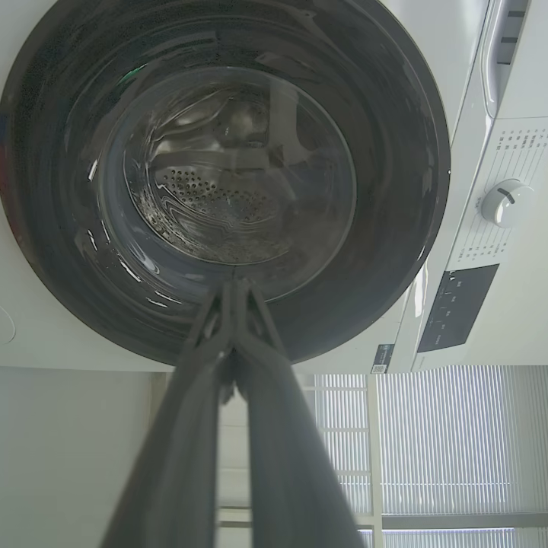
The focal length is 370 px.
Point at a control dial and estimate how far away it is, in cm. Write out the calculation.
Location: (507, 202)
Endpoints: (496, 224), (519, 181)
Apparent size = sqrt((519 - 496)^2 + (224 - 181)^2) = 49 px
True size: about 5.6 cm
Depth = focal length * true size / apparent size = 370 * 5.6 / 49 = 42.3 cm
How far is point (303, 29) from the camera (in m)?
0.330
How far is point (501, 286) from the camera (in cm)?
53.9
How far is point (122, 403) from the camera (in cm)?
134.4
